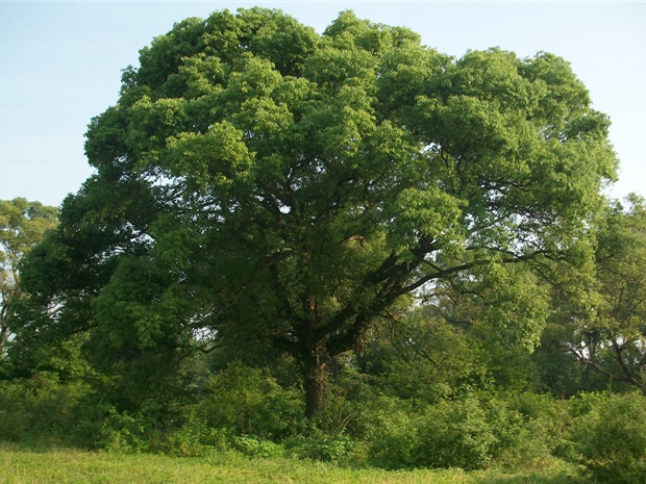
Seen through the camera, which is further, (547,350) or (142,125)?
(547,350)

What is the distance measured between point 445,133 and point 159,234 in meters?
6.10

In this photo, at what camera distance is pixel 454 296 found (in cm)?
1792

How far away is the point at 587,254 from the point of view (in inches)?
497

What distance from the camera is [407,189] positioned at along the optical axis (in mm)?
11638

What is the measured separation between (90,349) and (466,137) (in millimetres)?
10636

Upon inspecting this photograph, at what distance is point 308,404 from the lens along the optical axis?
49.9 ft

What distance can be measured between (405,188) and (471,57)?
9.81 feet

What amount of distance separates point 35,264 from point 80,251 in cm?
109

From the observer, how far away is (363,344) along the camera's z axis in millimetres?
16389

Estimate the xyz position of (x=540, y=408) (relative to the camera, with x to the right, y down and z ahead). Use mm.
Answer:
(5134, 3939, 15062)

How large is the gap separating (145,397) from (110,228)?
434 cm

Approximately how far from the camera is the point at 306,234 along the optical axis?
13946mm

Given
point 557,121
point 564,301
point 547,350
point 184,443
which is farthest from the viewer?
point 547,350

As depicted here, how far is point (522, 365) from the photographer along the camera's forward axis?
70.1 feet

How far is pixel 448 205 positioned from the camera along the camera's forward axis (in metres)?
11.6

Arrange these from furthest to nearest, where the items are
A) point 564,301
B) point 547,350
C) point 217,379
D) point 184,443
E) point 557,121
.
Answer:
1. point 547,350
2. point 564,301
3. point 217,379
4. point 557,121
5. point 184,443

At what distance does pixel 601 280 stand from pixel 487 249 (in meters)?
10.0

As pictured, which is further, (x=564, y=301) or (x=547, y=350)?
(x=547, y=350)

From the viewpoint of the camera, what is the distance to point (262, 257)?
1462cm

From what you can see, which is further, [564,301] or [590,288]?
[564,301]

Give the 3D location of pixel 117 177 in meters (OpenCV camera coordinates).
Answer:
(-4.96, -1.56, 15.39)

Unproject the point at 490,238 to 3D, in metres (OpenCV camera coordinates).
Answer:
(3.25, -0.06, 12.38)
